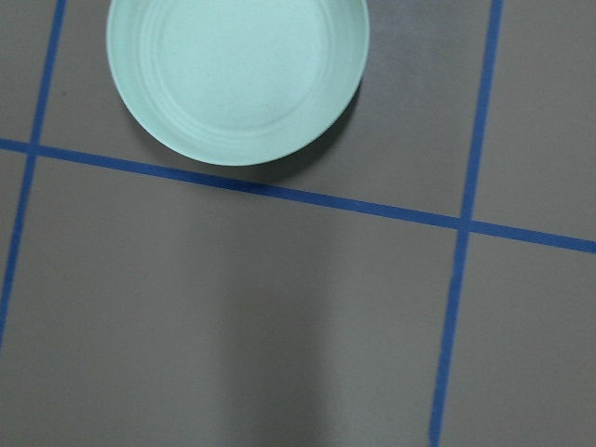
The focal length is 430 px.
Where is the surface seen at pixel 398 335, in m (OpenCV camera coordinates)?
(0.088, 0.100, 0.378)

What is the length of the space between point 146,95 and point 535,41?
0.352m

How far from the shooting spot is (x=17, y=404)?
0.406 m

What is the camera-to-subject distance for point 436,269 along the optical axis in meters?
0.377

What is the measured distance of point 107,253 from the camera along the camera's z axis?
0.404 m

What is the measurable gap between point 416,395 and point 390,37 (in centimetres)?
31.9

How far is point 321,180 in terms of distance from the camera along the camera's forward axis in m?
0.389

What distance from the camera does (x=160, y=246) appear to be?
400 millimetres

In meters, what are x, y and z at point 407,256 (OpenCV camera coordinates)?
(0.097, 0.031, 0.380)

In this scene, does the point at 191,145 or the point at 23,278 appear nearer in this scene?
the point at 191,145

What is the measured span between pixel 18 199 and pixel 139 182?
0.123 meters

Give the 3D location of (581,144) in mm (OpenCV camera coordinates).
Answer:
(246, -67, 372)

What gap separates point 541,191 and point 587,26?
0.501 feet

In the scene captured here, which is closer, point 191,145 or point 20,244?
point 191,145

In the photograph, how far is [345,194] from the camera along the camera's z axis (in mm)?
387

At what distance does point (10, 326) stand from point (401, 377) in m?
0.369

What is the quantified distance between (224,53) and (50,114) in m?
0.180

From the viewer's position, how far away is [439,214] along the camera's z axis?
0.379 metres

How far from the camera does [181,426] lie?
391mm

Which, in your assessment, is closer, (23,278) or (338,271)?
(338,271)

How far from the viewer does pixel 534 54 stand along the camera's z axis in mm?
380
